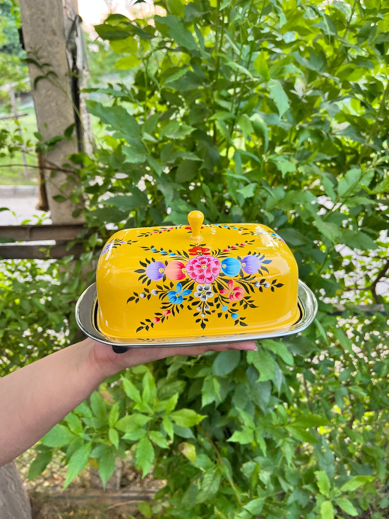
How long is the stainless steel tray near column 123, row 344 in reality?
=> A ruler laid along the stainless steel tray near column 123, row 344 would read about 9.1 in.
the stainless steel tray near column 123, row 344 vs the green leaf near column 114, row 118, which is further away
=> Between the stainless steel tray near column 123, row 344 and the green leaf near column 114, row 118, the greater distance from the camera belongs to the green leaf.
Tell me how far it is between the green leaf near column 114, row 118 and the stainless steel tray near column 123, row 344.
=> The Euclidean distance from the green leaf near column 114, row 118 to the stainless steel tray near column 123, row 344 measures 10.6 in.
